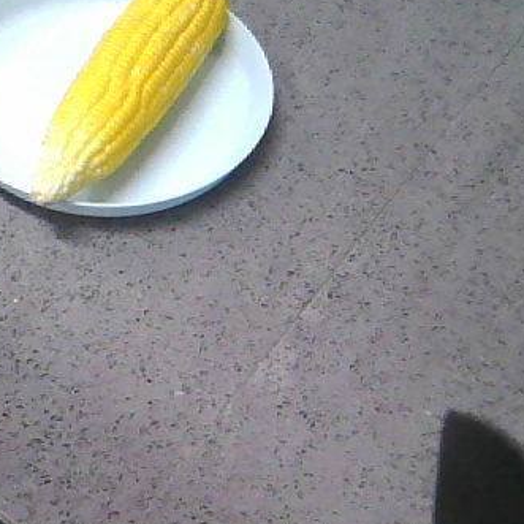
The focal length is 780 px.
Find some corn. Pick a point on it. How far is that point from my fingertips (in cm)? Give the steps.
Where the fingertips would meet: at (193, 502), depth ≈ 11.7 cm
Corn: at (159, 41), depth ≈ 40.7 cm
Forward = object depth - fingertip depth = 40.7 - 11.7 = 29.0 cm
Right of the fingertips ≈ -1.1 cm
Down from the fingertips ≈ -16.1 cm
Total distance = sqrt(forward^2 + right^2 + down^2) = sqrt(29.0^2 + (-1.1)^2 + (-16.1)^2) = 33.2 cm
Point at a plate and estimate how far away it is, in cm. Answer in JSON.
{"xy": [8, 57], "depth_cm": 45.1}
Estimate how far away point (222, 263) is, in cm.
38.7
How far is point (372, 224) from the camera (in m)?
0.41
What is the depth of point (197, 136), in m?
0.43
